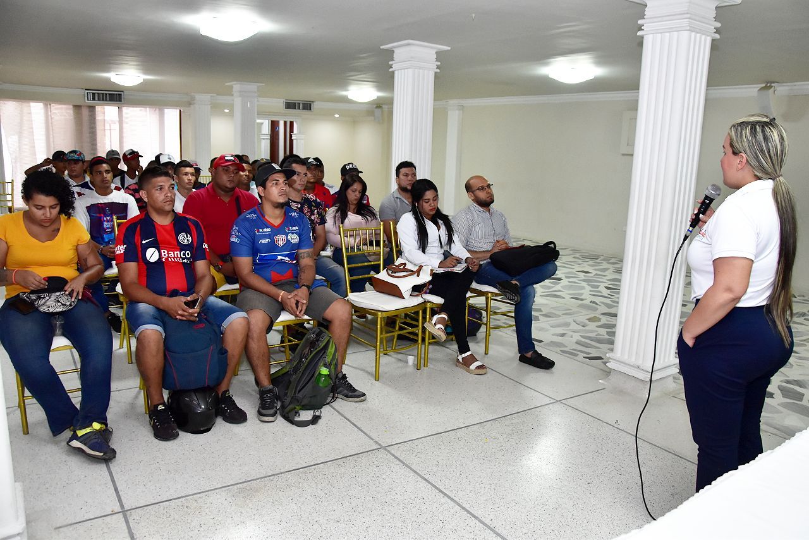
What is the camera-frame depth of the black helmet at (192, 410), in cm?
314.5
